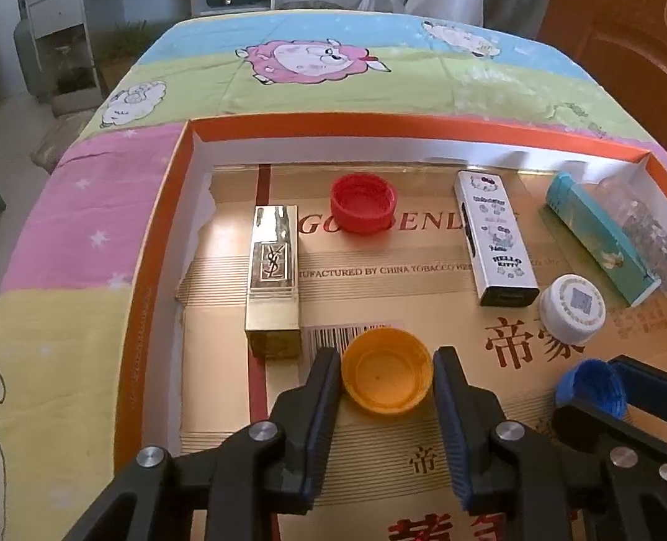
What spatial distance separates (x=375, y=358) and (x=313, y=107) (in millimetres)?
186

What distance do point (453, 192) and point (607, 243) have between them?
8.7 centimetres

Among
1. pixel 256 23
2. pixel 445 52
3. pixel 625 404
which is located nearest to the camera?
pixel 625 404

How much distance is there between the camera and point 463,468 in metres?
0.072

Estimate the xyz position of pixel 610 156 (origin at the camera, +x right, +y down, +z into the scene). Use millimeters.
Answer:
(183, -77, 197)

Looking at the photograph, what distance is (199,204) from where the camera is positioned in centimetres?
17.8

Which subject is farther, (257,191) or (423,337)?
(257,191)

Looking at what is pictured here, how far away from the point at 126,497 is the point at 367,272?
0.123 m

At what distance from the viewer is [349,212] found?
0.535 feet

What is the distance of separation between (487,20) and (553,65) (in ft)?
3.731

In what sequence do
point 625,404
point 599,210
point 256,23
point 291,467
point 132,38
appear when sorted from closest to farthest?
point 291,467
point 625,404
point 599,210
point 256,23
point 132,38

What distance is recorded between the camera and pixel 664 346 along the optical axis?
0.448 feet

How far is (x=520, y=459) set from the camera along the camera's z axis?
65 millimetres

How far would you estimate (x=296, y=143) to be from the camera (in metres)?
0.187

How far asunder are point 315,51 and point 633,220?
29.2 centimetres

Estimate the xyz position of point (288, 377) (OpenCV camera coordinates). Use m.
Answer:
(-0.016, 0.037, 0.129)

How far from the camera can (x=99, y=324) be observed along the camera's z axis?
139 mm

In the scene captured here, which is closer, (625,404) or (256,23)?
(625,404)

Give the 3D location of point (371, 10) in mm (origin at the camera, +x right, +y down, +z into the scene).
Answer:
(86, -783, 952)

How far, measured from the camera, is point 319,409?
0.300 feet

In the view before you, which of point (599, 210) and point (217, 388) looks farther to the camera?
point (599, 210)

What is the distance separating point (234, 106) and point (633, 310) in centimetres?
27.5

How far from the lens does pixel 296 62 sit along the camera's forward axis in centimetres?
29.0
